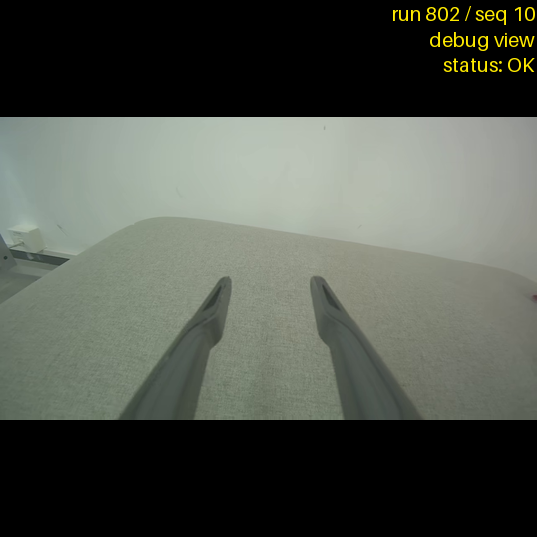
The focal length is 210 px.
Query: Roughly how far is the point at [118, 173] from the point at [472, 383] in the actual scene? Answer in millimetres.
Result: Approx. 912 mm.
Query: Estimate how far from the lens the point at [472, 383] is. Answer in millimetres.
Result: Approx. 210 mm.
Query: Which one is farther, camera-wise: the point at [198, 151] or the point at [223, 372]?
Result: The point at [198, 151].
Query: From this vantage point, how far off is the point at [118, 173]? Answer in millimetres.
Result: Approx. 612 mm.
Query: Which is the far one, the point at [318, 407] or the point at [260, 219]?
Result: The point at [260, 219].
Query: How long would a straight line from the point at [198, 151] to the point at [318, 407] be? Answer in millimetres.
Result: Approx. 664 mm.
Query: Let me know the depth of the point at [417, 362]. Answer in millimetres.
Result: Approx. 221 mm.
